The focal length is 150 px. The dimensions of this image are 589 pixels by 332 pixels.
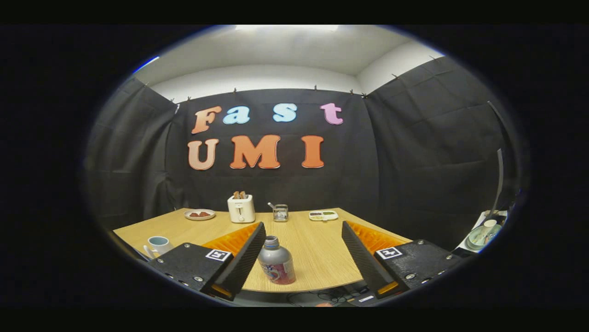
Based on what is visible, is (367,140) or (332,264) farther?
(367,140)

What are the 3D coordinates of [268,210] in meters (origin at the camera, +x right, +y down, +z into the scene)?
(-0.235, 0.368, 1.092)

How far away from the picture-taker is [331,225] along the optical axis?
0.853 metres

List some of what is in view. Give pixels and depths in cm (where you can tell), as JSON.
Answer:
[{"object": "flat tray", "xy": [323, 215], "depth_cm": 101.0}, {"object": "wooden table", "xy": [317, 258], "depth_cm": 45.6}, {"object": "white toaster", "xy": [241, 208], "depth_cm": 80.9}, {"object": "small wire holder", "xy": [280, 212]}, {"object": "pale cup", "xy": [158, 244]}, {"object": "small bottle", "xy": [276, 263], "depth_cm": 26.1}]

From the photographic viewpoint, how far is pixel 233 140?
3.629ft

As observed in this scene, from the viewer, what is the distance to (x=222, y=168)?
1074mm

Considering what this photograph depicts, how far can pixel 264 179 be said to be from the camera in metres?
1.116

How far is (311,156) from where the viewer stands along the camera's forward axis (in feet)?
3.882

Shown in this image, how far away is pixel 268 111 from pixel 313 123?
404 mm

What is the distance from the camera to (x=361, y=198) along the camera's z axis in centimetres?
120.9

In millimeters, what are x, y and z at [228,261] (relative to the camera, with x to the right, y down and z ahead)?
(-45, 68, 68)

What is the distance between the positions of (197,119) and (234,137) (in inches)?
19.30

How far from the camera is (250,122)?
44.94 inches

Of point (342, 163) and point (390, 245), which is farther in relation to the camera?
point (342, 163)

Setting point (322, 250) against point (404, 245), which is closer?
point (404, 245)

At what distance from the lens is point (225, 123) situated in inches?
43.73

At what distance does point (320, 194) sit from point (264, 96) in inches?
43.89

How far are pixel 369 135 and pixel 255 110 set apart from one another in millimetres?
1071
